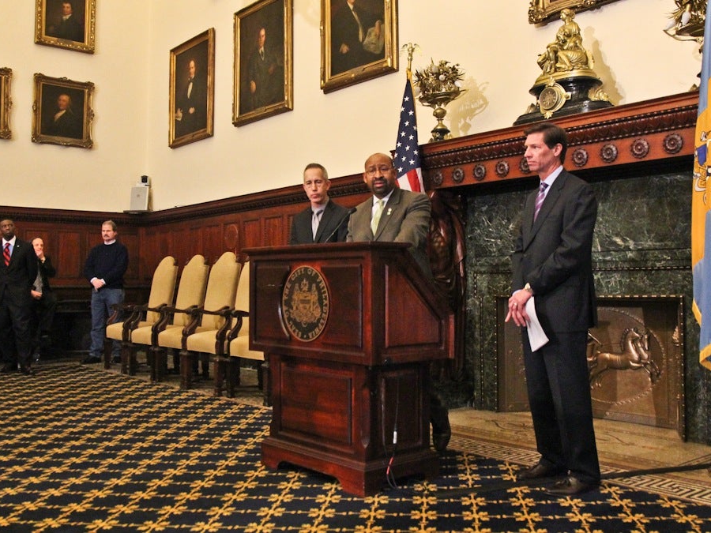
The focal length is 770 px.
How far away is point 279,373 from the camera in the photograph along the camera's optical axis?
4031 millimetres

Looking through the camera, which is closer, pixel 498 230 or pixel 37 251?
pixel 498 230

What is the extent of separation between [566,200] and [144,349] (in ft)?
18.0

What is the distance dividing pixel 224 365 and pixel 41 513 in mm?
3580

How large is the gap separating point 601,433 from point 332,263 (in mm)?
2485

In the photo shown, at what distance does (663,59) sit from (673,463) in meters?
2.65

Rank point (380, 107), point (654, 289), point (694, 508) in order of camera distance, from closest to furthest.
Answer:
point (694, 508)
point (654, 289)
point (380, 107)

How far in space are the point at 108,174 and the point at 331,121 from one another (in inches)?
182

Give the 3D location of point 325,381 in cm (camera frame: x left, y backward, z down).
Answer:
(15, -375, 56)

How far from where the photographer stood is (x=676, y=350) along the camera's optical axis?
5.12 metres

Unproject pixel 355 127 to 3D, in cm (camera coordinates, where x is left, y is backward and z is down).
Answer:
(0, -775, -140)

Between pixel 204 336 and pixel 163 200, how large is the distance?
470cm

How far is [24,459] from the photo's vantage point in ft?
13.9

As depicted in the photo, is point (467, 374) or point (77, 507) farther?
point (467, 374)

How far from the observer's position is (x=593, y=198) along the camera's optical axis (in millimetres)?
3478

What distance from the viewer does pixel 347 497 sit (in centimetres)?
347

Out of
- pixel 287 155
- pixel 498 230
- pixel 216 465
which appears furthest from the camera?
pixel 287 155

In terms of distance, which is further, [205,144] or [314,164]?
[205,144]

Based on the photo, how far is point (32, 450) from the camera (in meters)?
4.45

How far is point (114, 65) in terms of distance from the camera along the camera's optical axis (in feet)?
37.2

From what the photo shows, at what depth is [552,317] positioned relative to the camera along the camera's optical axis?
352 centimetres

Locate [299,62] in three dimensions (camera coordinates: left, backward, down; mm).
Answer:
(621, -8585, -2275)

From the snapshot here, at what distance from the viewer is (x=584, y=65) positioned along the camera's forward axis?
16.8 ft
